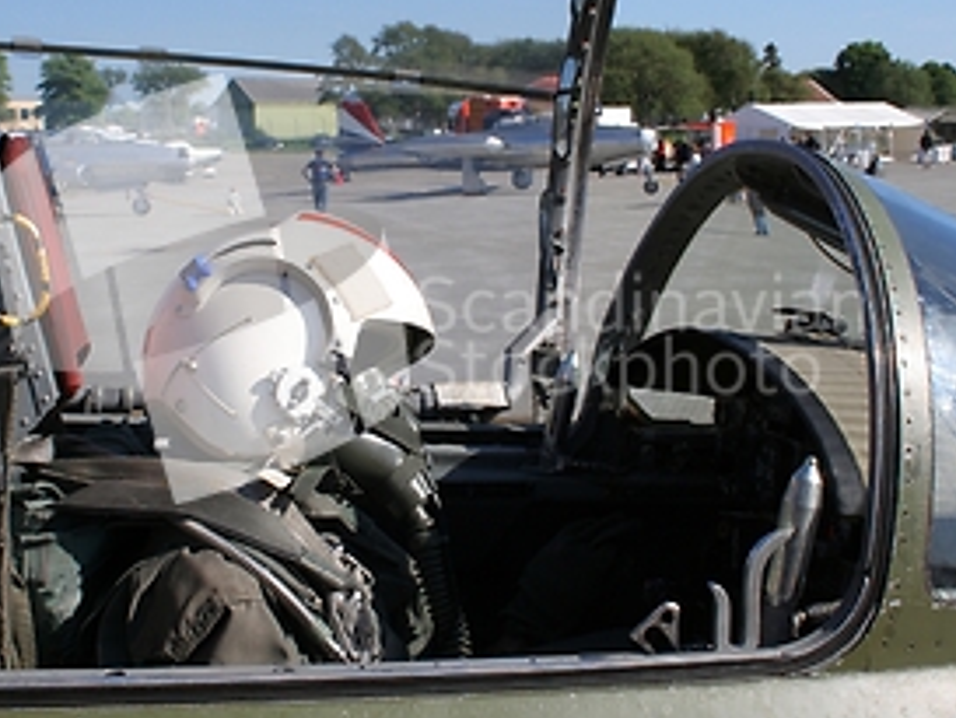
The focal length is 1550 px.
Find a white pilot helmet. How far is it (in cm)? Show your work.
Position in the image: (278, 344)
Edges: (155, 429), (404, 267)
Size in pixels = √((404 − 155)² + (429 − 267)²) = 297 px
True size ≈ 31.3 cm
Distance from the camera = focal length × true size / size in pixels = 1550 × 31.3 / 297 = 163.4 cm
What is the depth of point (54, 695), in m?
1.219
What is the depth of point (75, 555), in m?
1.519
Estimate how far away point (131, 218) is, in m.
1.875
